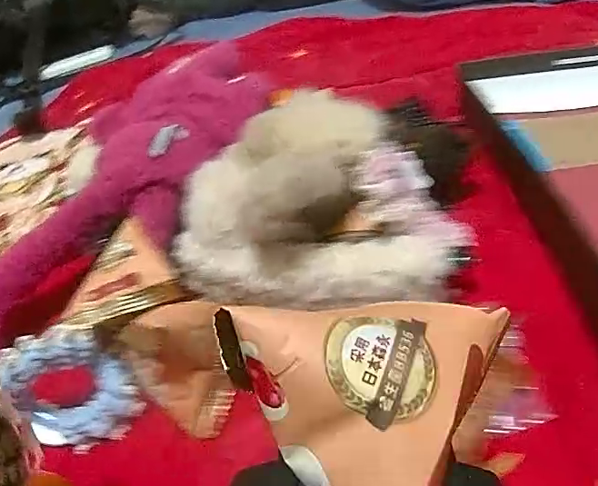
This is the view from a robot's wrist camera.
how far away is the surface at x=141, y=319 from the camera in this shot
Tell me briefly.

Looks like 21 cm.

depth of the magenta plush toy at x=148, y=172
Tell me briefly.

Estimated at 26 cm.

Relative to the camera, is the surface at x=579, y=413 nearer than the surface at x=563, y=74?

Yes.

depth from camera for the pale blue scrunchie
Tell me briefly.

24 cm, roughly.

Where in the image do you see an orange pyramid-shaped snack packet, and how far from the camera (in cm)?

x=366, y=390, 9 cm

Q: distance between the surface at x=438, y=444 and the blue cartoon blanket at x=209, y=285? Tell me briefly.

This image doesn't seem to have a blue cartoon blanket in it.

